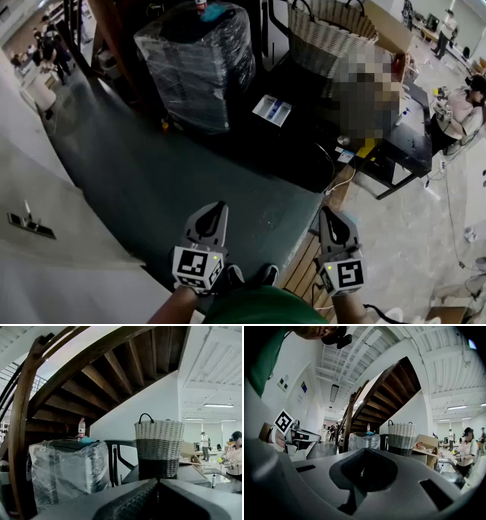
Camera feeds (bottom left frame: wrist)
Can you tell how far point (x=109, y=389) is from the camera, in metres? 1.76 m
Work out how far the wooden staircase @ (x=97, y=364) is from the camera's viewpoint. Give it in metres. 1.27 m
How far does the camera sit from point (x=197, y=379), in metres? 2.27 m
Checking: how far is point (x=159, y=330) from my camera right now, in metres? 1.09 m
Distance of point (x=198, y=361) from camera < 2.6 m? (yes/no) Yes
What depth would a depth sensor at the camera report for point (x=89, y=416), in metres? 2.13 m
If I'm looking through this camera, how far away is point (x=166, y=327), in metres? 1.03 m
